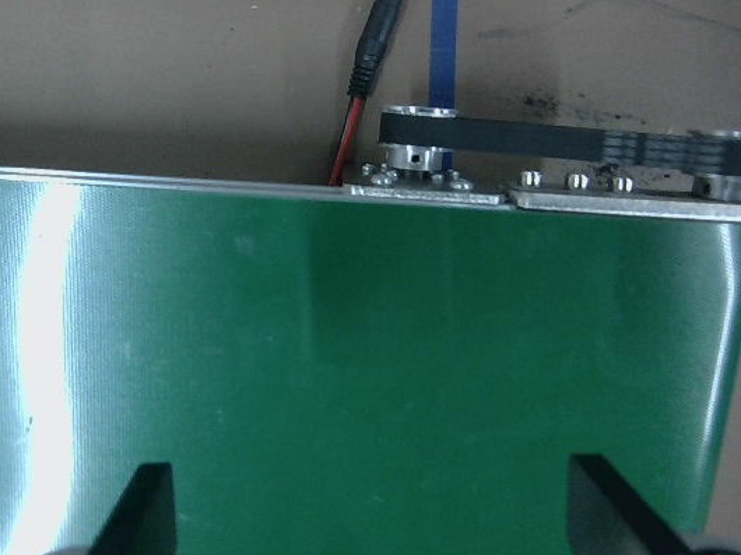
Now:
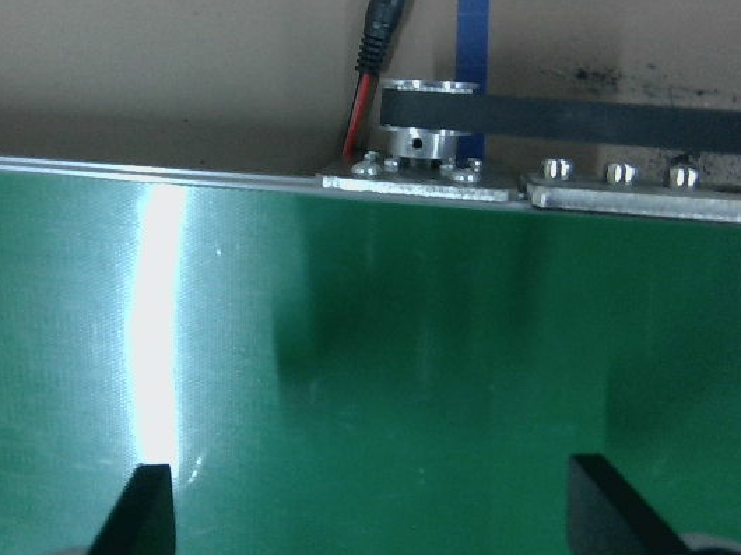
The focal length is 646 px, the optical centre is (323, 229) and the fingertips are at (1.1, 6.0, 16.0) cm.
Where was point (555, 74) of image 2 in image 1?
[509, 101]
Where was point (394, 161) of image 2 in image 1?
[394, 172]
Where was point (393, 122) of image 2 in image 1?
[393, 140]
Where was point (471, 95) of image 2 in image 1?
[455, 119]
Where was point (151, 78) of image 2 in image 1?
[161, 98]
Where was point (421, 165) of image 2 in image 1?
[414, 176]
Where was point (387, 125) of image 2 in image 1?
[386, 142]
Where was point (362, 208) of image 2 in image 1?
[384, 212]
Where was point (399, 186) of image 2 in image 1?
[413, 193]
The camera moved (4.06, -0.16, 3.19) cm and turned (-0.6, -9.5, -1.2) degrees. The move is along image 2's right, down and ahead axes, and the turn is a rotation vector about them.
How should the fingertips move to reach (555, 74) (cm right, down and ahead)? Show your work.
Same point in image 1: (509, 101)
Lens distortion: small
With the camera's turn undone = (509, 101) rotated by (0.6, 9.5, 1.2) degrees = (636, 91)
Disparity in x = 636 − 555 = 81 px
Pixels from centre = 636 − 323 = 313 px
Depth = (focal length × move right − pixels from centre × move ahead) / disparity = (646 × 4.06 − 313 × 3.19) / 81 = (2622.76 − 998.47) / 81 = 1624.29 / 81 = 20.1 cm
Right of the camera = (x − centre x) × depth / focal length = (555 − 323) × 20.1 / 646 = 7.2 cm
Down from the camera = (y − centre y) × depth / focal length = (74 − 229) × 20.1 / 646 = -4.8 cm
From the fingertips = (right, down, depth) − fingertips = (7.2, -4.8, 20.1) − (1.1, 6.0, 16.0) = (6.1, -10.8, 4.1) cm
If I closed now, would that point be between the fingertips? no
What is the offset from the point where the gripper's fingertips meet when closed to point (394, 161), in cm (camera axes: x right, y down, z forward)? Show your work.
Same point in image 1: (394, 172)
Lens distortion: small
With the camera's turn undone = (394, 172) rotated by (0.6, 9.5, 1.2) degrees = (507, 166)
Disparity in x = 507 − 394 = 113 px
Pixels from centre = 507 − 323 = 184 px
Depth = (focal length × move right − pixels from centre × move ahead) / disparity = (646 × 4.06 − 184 × 3.19) / 113 = (2622.76 − 586.96) / 113 = 2035.8 / 113 = 18.0 cm
Right of the camera = (x − centre x) × depth / focal length = (394 − 323) × 18.0 / 646 = 2.0 cm
Down from the camera = (y − centre y) × depth / focal length = (161 − 229) × 18.0 / 646 = -1.9 cm
From the fingertips = (right, down, depth) − fingertips = (2.0, -1.9, 18.0) − (1.1, 6.0, 16.0) = (0.9, -7.9, 2.0) cm
If I closed now, would that point be between the fingertips? no
